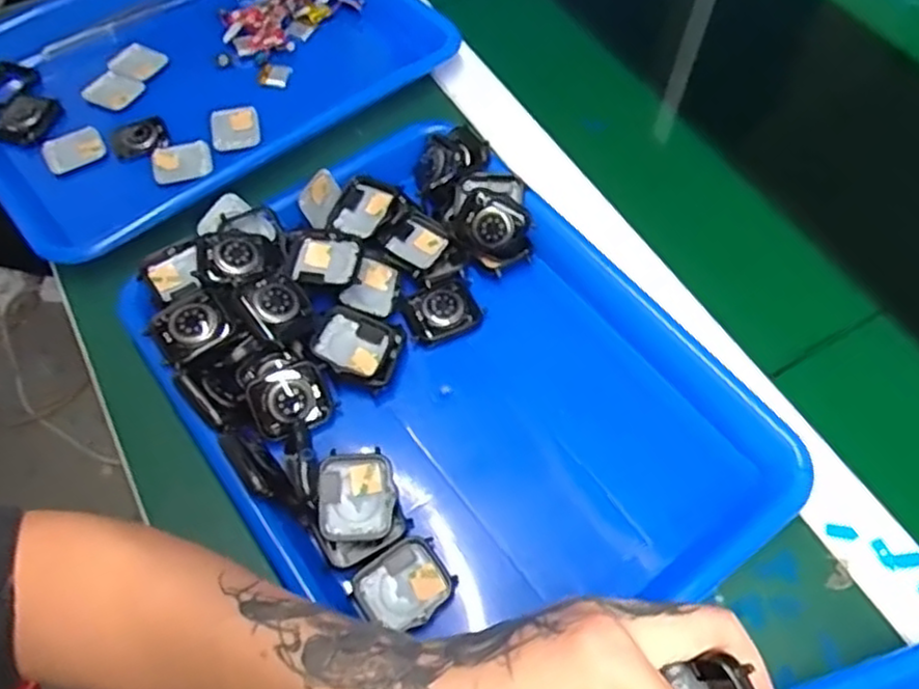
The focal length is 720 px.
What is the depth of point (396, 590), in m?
0.350
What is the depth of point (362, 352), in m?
0.417
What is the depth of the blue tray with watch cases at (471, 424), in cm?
41.2
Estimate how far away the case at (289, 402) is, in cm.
39.9
